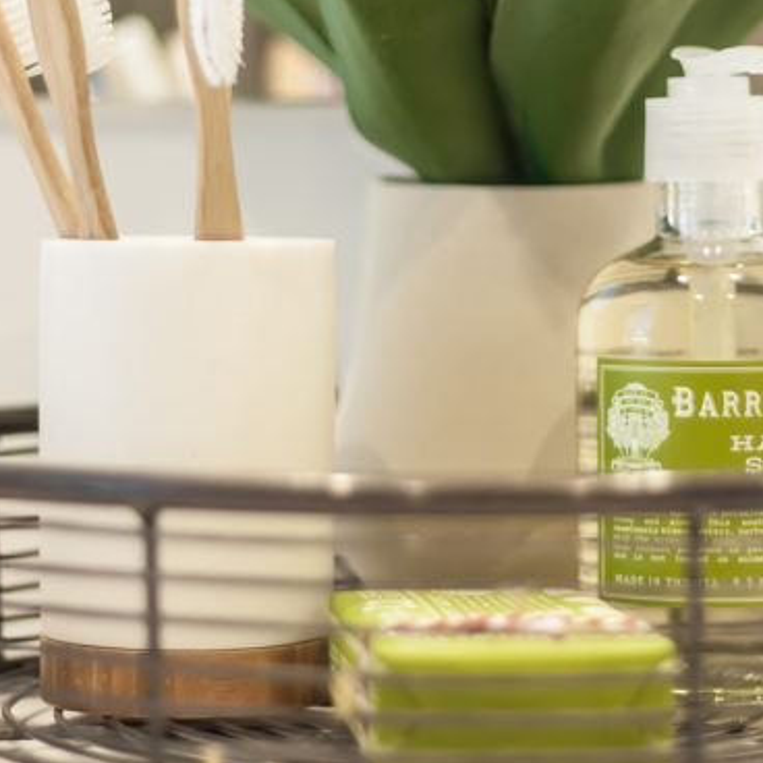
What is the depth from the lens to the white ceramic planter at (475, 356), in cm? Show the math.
Opposite edges: (514, 187), (452, 586)
Physical size across the line of sight ≈ 13.5 cm
Size in pixels = √((514 − 452)² + (586 − 187)²) = 404 px
Focal length ≈ 1810 px
Distance from the camera = focal length × physical size ÷ size in pixels = 1810 × 13.5 ÷ 404 = 60.5 cm
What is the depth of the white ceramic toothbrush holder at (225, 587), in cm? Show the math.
Opposite edges: (187, 238), (187, 717)
Physical size across the line of sight ≈ 13.2 cm
Size in pixels = 717 − 238 = 479 px
Distance from the camera = focal length × physical size ÷ size in pixels = 1810 × 13.2 ÷ 479 = 49.9 cm
